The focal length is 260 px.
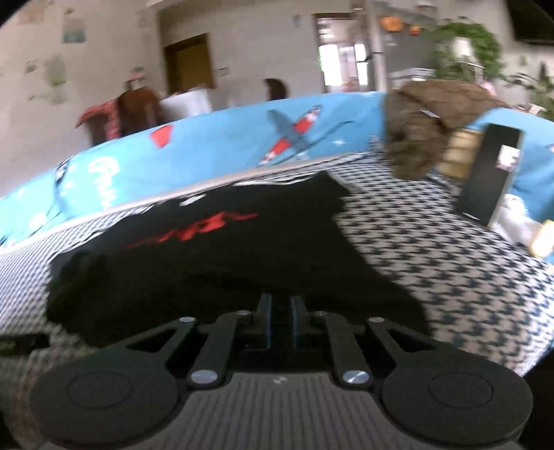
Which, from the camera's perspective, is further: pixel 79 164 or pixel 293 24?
pixel 293 24

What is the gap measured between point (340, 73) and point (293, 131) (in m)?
4.070

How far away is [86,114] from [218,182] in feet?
5.248

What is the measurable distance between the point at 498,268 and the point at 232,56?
4.526m

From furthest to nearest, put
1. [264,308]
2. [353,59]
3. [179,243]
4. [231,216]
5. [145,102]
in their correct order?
[353,59] → [145,102] → [231,216] → [179,243] → [264,308]

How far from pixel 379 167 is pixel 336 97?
0.717ft

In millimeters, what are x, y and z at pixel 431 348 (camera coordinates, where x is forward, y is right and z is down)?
(64, 47, 34)

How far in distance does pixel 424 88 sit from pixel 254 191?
373 millimetres

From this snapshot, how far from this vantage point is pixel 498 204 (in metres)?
0.249

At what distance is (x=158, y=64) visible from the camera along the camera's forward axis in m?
2.575

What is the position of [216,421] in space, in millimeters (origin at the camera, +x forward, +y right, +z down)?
(42, -13, 37)

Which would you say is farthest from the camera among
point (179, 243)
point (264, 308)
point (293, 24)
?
point (293, 24)

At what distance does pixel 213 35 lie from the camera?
10.429ft

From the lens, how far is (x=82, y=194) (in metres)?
0.525

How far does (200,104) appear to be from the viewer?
1.784 m

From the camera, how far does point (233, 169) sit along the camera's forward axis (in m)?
0.578

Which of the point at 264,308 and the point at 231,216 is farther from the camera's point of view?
the point at 231,216

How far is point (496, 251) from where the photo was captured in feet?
0.739

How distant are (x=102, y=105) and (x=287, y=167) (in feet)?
5.244

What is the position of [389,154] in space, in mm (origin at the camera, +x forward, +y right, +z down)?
(447, 213, -164)

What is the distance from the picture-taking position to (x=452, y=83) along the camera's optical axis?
0.312m

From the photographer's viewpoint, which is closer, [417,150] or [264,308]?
[264,308]

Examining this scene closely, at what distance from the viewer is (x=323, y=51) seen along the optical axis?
11.077ft
